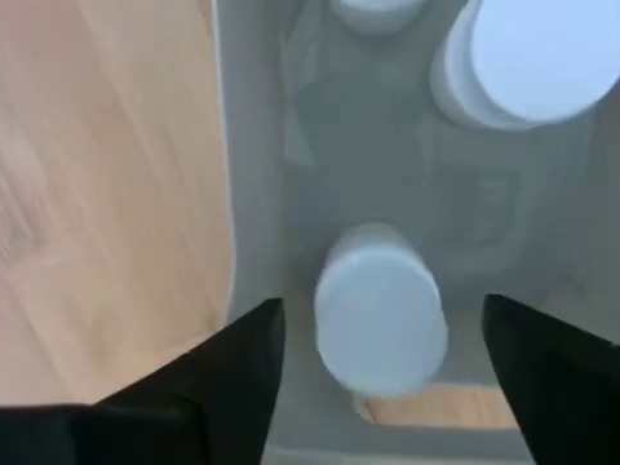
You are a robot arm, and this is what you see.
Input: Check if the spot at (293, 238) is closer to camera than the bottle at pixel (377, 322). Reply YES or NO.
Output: NO
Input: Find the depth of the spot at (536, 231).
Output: I'd say 17 cm.
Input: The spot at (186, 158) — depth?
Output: 19 cm or so.
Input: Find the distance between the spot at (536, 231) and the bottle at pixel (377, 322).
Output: Looks like 11 cm.
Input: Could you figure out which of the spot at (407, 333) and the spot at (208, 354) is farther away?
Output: It would be the spot at (407, 333).
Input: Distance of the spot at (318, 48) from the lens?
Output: Maybe 17 cm.
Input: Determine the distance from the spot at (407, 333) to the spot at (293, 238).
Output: Just about 9 cm.
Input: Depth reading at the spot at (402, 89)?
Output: Approximately 17 cm.
